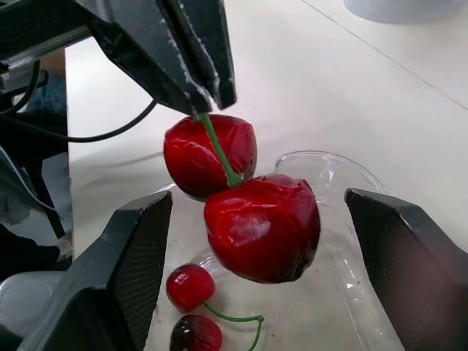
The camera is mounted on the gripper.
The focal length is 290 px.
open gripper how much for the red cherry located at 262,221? 3.0 cm
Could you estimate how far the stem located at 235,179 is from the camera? 8.2 cm
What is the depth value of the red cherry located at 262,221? 6.9 cm
